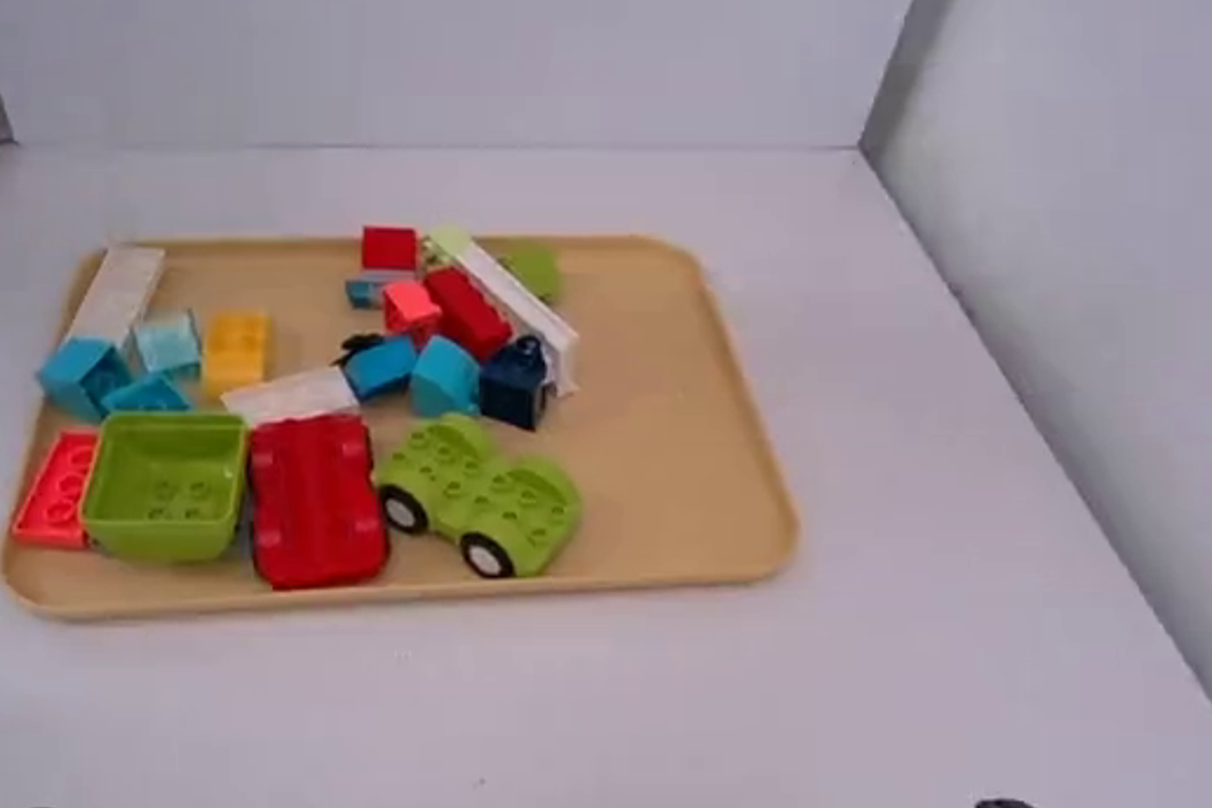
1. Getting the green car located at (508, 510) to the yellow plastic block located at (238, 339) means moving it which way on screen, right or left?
left
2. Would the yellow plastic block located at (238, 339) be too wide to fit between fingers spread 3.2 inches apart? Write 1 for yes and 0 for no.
0
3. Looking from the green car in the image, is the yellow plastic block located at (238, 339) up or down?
up
